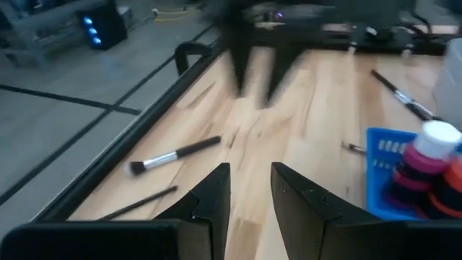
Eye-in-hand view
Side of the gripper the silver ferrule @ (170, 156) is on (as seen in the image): left
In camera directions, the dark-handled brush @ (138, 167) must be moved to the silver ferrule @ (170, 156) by 3.9 centimeters right, 1.3 centimeters up and 1.9 centimeters forward.
